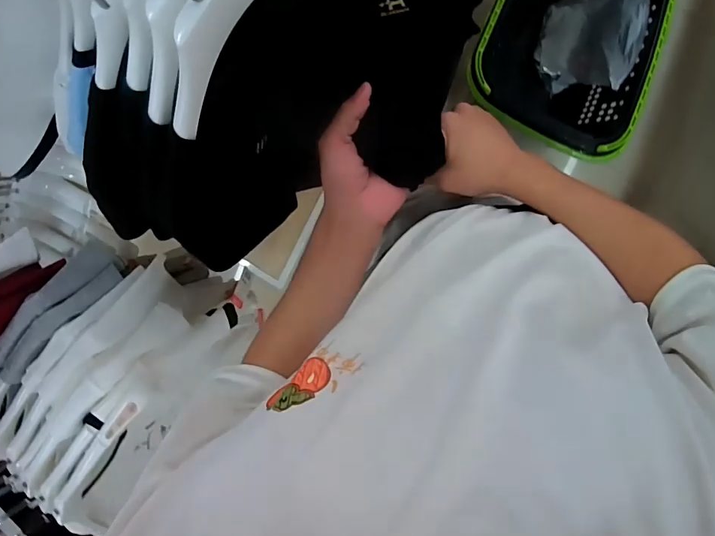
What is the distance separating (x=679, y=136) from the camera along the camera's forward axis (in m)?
1.08

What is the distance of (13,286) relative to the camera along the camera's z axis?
47.6cm

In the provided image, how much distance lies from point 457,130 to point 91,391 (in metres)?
0.52

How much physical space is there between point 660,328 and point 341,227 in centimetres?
28.9

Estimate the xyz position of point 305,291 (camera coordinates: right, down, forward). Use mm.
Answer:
(-47, 21, 423)

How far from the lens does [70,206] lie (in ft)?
1.99

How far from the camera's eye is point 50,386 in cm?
48.4

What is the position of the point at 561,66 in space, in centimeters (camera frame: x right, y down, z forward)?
(55.2, -52.0, 105.7)

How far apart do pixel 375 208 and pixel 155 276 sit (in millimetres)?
360

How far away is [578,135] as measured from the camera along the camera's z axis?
84.6 cm

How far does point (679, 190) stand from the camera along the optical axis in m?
1.23

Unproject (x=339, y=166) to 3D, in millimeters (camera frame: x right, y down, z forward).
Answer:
(-16, -88, 394)

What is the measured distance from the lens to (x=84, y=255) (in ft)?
1.84

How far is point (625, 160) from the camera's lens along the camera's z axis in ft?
4.10

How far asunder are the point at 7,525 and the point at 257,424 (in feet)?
1.39

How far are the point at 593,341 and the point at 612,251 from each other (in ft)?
0.45

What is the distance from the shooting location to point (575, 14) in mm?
1002
